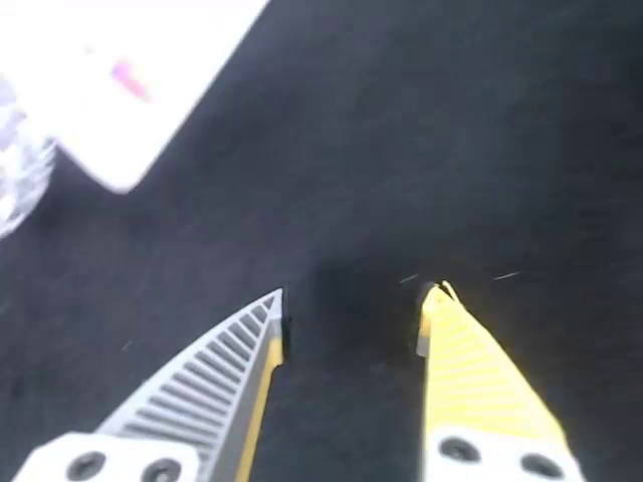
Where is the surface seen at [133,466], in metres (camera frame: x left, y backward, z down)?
(0.029, -0.072, 0.035)

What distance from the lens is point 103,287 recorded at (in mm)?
199

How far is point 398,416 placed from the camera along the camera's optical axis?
0.177 m

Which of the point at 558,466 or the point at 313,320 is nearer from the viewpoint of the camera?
the point at 558,466

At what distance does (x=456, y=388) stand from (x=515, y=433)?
0.049 feet

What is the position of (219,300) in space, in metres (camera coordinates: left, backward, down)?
(0.042, -0.188, 0.024)

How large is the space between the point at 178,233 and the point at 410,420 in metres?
0.118

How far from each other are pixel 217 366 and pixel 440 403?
48mm

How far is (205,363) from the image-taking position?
102 mm

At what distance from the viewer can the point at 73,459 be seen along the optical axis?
0.072 m

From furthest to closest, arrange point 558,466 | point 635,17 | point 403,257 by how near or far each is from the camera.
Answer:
point 403,257 → point 635,17 → point 558,466

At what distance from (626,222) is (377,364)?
97 millimetres

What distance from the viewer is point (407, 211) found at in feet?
0.528

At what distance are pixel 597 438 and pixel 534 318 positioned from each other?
4.9cm

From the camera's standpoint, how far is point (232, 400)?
0.305 ft

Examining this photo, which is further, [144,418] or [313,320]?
[313,320]

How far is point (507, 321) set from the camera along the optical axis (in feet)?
0.520

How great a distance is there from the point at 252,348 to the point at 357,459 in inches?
4.03

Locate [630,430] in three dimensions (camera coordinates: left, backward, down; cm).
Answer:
(-10.7, -15.5, 6.5)

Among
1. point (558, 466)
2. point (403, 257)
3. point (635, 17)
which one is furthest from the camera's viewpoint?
point (403, 257)

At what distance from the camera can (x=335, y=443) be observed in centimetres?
18.6

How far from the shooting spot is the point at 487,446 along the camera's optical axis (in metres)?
0.076

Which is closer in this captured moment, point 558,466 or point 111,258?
point 558,466
